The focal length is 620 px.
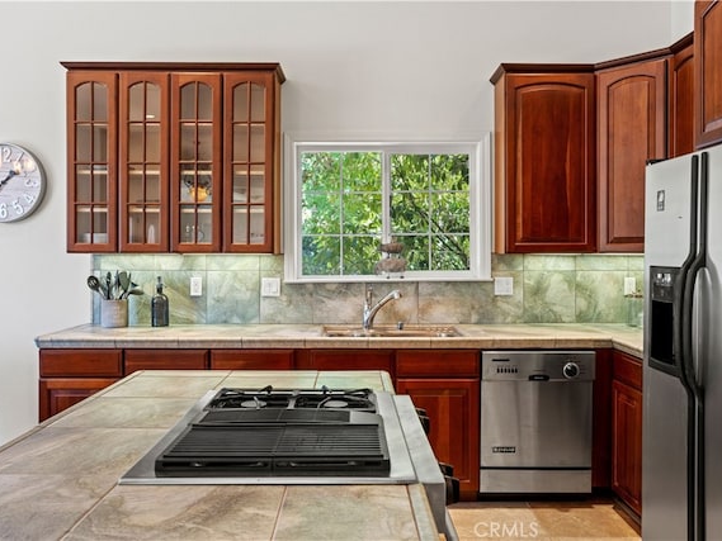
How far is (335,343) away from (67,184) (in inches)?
69.9

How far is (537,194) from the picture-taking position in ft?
11.6

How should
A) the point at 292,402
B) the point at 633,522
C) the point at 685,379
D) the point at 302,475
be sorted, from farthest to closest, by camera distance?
the point at 633,522 > the point at 685,379 > the point at 292,402 > the point at 302,475

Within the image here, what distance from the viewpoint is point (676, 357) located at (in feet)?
6.73

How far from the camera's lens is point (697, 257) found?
197 centimetres

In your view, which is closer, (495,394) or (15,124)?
(495,394)

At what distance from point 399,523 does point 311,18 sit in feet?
11.5

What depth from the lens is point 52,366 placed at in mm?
3207

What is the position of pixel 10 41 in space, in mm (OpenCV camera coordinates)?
(-2135, -1400, 3796)

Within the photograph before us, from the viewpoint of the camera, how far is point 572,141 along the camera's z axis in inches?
138

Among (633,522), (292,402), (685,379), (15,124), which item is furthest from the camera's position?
(15,124)

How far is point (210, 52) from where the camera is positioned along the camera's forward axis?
12.6ft

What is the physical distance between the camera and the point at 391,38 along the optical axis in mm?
3847

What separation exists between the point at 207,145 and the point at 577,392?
2409mm

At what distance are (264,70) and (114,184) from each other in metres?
1.06

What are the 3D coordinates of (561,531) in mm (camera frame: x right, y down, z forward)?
(939, 1225, 2931)

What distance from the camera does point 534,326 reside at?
3.78 meters

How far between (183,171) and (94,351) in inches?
43.2

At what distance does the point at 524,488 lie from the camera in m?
3.24

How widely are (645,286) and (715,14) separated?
103cm

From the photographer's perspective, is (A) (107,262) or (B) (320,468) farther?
(A) (107,262)

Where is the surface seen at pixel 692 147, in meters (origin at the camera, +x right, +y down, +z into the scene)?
(1.66, -0.62, 3.14)
